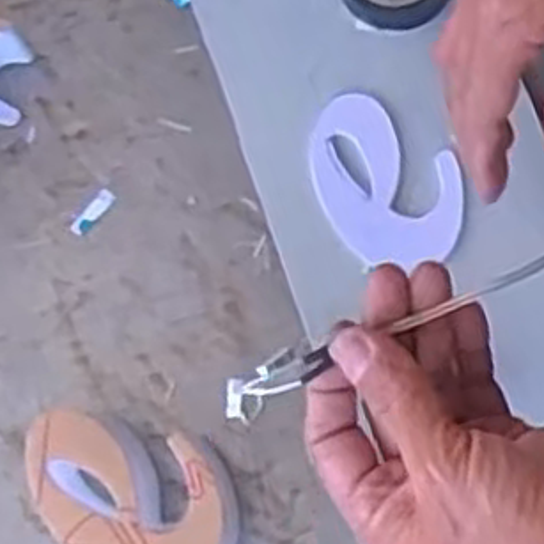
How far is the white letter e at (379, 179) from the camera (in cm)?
56.4
